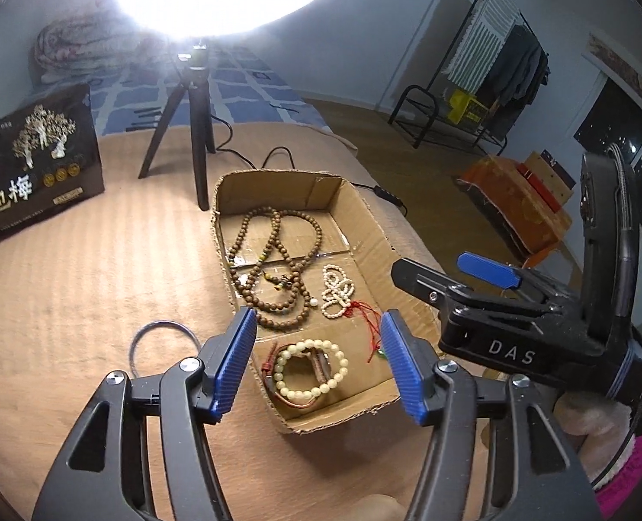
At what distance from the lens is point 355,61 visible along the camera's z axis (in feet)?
4.799

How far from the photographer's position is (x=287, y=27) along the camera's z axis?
1.094 meters

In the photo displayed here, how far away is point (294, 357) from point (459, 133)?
285.4 centimetres

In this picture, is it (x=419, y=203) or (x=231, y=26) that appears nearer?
(x=231, y=26)

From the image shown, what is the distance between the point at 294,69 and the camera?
137.9 centimetres

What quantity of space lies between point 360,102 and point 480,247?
141.0cm

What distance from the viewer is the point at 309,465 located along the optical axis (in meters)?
0.183

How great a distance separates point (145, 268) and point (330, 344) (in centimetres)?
20.4

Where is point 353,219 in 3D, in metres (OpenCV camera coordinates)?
(0.041, -0.052, 0.334)

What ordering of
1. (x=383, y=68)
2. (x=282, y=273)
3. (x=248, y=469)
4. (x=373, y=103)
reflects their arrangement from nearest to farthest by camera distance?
(x=248, y=469), (x=282, y=273), (x=383, y=68), (x=373, y=103)

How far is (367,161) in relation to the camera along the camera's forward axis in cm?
127.7

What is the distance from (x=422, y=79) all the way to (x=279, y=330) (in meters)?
2.357

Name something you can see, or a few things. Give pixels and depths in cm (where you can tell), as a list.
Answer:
- thin dark ring (162, 344)
- tan cover (77, 276)
- black tripod (199, 128): 26.2 cm
- cream bead bracelet (309, 372)

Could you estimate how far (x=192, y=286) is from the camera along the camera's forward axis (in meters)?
0.249

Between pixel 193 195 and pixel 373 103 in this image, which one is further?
pixel 373 103

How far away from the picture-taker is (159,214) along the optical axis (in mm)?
284

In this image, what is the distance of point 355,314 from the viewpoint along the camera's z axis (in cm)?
28.8

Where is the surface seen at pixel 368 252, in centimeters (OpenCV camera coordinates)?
(5.7, -1.0, 31.7)
